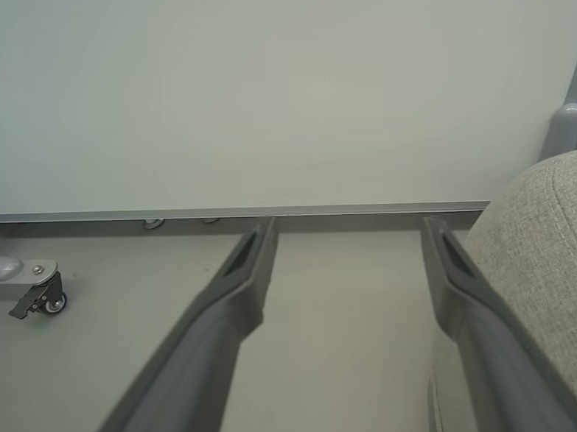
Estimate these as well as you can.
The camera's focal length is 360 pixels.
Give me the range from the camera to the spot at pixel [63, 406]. Approximately 492 millimetres
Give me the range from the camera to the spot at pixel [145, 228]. Approximately 725 millimetres
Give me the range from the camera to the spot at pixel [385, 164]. Approximately 504 millimetres
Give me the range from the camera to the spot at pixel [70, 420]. Approximately 476 millimetres
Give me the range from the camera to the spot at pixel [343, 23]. Approximately 388 millimetres
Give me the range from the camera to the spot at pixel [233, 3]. Approximately 393 millimetres
